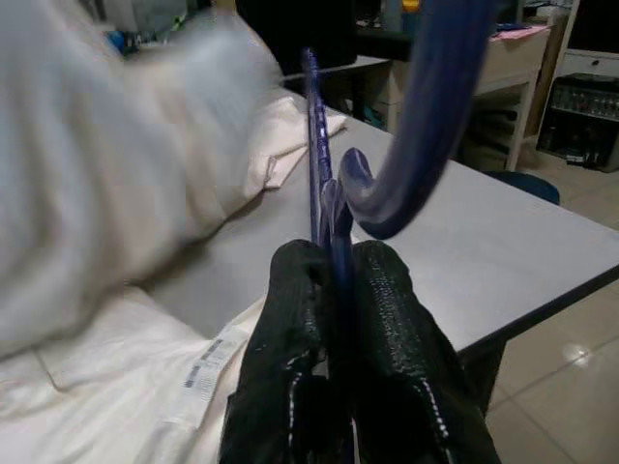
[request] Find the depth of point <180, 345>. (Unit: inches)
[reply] 8.4 inches
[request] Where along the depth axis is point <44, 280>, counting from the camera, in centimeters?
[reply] 23.6 centimeters
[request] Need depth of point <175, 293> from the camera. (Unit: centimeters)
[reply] 28.1 centimeters
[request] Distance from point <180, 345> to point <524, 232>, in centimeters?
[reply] 27.5 centimeters
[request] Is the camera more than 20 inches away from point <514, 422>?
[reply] yes
